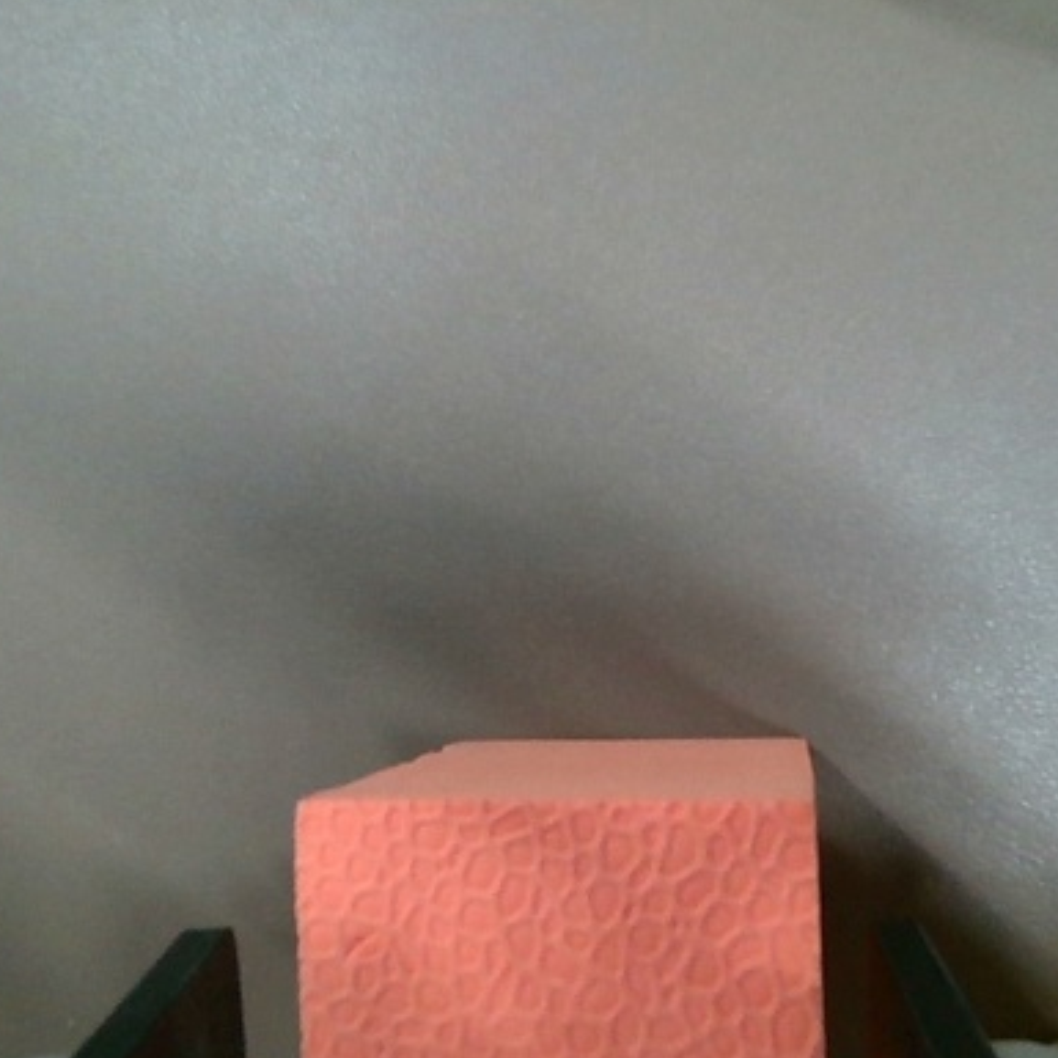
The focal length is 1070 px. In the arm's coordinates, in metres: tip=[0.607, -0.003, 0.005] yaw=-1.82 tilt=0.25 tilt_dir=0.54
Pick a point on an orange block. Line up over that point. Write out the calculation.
Orange block: at (556, 982)
Where the gripper would land: (554, 943)
Gap right in the picture ≈ 0.012 m
Gap up in the picture ≈ 0.010 m, after correcting for the viewing angle (in raw pixels, the point is below the landing spot)
Picture right, in the arm's axes = (cos(yaw), sin(yaw)) = (cos(-1.82), sin(-1.82)) = (-0.247, -0.969)
Picture up, in the arm's axes = (-sin(yaw), cos(yaw)) = (0.969, -0.247)
Move = gap right × picture right + gap up × picture up = 0.012 × (-0.247, -0.969) + 0.010 × (0.969, -0.247) = (0.007, -0.014) m
New position = tip + move = (0.607, -0.003) + (0.007, -0.014) = (0.614, -0.017) m
Length of the move = √(0.007² + (-0.014)²) = 0.016 m
Lined up before moving (within 0.02 m)? 0.016 < 0.02, so yes
